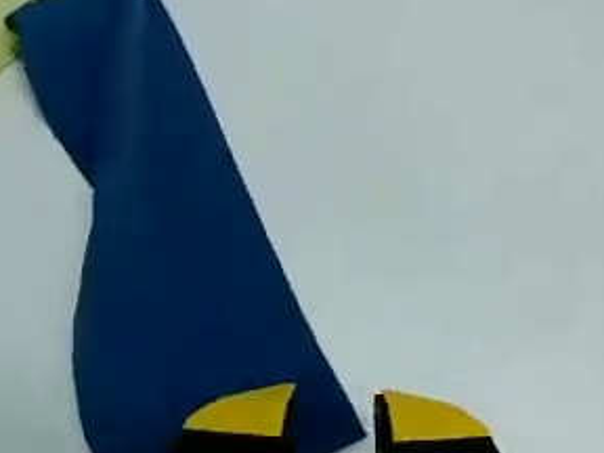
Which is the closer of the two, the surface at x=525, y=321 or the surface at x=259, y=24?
It's the surface at x=525, y=321.
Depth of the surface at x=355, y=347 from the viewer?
Estimated at 176 millimeters.
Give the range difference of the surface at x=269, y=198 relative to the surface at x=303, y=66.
Something like -68 millimeters.
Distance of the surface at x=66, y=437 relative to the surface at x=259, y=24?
It comes to 288 millimeters.
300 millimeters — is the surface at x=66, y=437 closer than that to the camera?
Yes.
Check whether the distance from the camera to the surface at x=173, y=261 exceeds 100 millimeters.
Yes.
